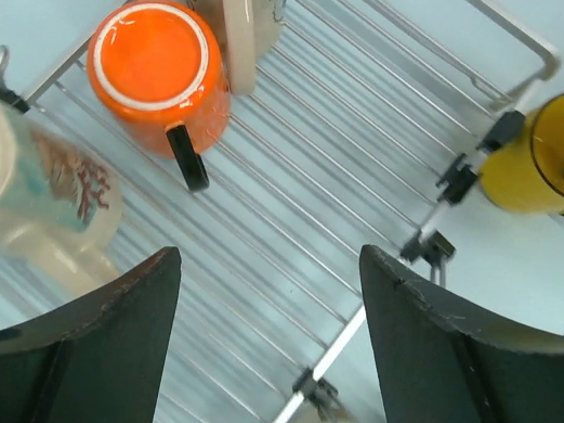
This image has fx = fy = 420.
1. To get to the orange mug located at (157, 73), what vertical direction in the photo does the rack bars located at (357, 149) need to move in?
up
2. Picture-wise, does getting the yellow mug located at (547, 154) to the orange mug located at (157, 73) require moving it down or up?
up
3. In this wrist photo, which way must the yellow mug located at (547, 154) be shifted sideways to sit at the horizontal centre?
left
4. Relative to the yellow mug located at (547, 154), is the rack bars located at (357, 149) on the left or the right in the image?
left
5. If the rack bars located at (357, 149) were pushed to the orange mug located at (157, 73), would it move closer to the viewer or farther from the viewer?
closer
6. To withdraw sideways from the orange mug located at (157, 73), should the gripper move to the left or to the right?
right
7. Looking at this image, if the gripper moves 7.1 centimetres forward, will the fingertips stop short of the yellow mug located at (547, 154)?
yes
